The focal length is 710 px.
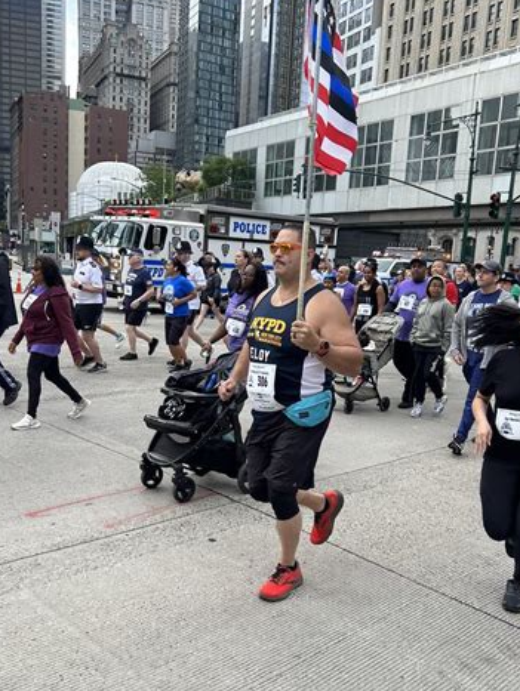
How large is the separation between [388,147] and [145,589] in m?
53.1

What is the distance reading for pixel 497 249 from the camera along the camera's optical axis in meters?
52.8

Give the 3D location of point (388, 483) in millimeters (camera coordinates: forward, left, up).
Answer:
(5827, -1065, -1141)

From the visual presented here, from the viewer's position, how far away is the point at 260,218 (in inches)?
1003

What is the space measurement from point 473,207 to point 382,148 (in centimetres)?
1013

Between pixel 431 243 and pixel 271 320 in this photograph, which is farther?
pixel 431 243

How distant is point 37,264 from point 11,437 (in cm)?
170

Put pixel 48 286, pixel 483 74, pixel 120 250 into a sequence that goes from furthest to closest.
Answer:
pixel 483 74
pixel 120 250
pixel 48 286

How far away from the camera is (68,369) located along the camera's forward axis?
34.5 feet

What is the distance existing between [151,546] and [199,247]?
65.0 ft

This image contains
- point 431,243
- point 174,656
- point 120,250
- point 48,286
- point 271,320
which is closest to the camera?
point 174,656

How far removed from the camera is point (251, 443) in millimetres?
3812

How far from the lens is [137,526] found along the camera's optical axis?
4577 mm

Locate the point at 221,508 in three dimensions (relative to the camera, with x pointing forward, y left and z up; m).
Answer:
(5.04, 0.28, -1.18)

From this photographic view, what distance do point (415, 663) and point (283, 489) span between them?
101 centimetres

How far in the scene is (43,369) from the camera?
6904 millimetres

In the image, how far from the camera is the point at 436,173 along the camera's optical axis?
49.6 meters

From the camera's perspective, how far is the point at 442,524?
4934 mm

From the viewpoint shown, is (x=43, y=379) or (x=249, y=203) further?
(x=249, y=203)

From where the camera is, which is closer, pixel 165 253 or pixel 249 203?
pixel 165 253

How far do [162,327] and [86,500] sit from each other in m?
12.4

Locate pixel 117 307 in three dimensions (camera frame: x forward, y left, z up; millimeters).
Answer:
(21451, 4323, 1163)

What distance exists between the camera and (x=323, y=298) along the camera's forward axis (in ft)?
11.9
